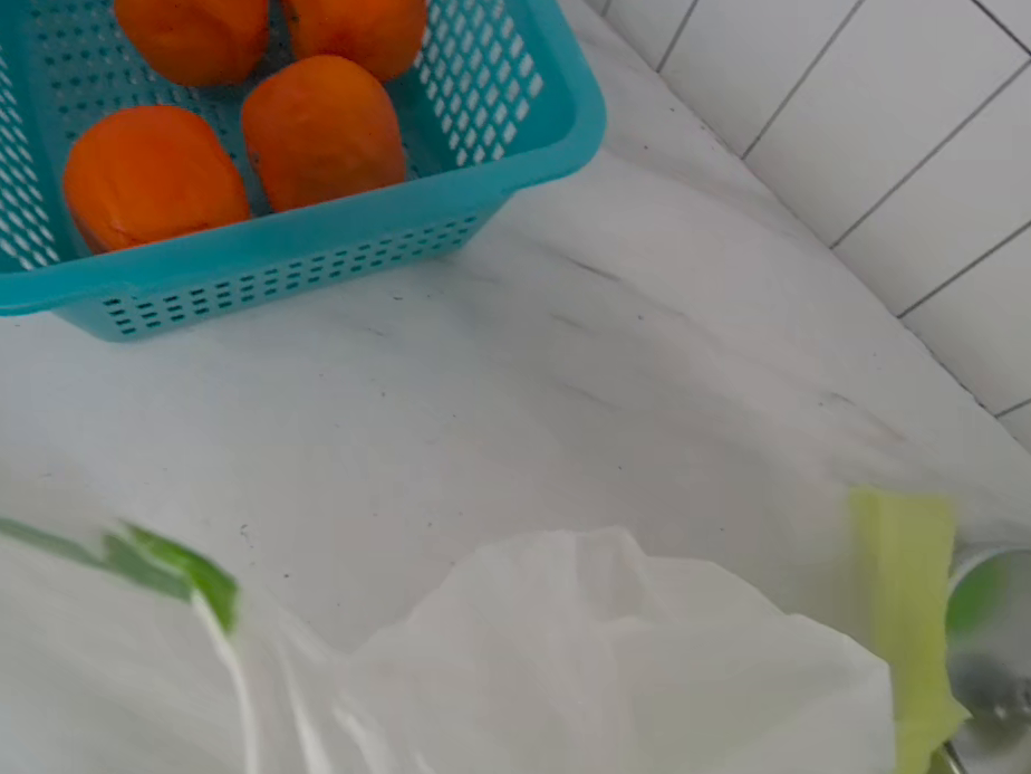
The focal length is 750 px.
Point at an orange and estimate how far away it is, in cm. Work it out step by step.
Location: (321, 122)
Edge pixels: (246, 147), (394, 110)
Span in pixels = √((394 - 246)² + (147 - 110)²) = 153 px
True span ≈ 6.9 cm
Distance = focal length · true span / span in pixels = 750 · 6.9 / 153 = 33.8 cm
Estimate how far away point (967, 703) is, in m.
0.352
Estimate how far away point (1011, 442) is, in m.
0.424
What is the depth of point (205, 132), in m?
0.325
